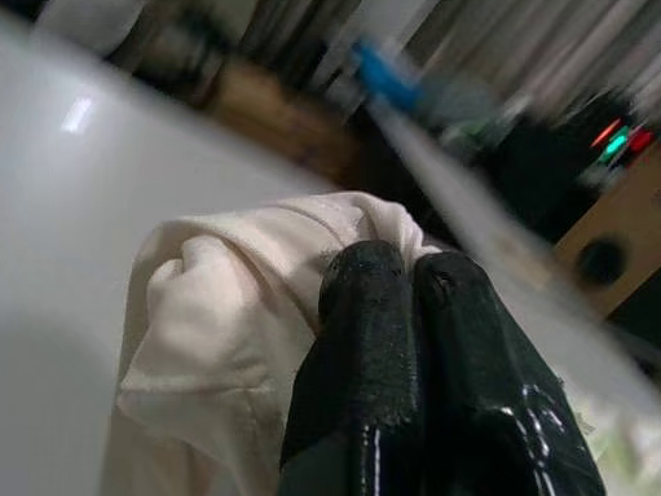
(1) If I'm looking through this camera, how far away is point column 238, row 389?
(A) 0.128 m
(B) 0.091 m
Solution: (B) 0.091 m
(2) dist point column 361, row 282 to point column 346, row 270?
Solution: 0.006 m.
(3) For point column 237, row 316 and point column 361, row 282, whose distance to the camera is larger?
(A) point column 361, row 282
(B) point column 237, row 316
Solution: (B) point column 237, row 316
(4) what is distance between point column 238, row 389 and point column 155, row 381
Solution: 0.014 m.
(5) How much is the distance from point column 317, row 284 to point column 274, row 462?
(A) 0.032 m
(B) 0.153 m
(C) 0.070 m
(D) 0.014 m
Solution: (A) 0.032 m
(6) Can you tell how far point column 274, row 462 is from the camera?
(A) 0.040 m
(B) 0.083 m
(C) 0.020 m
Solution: (B) 0.083 m
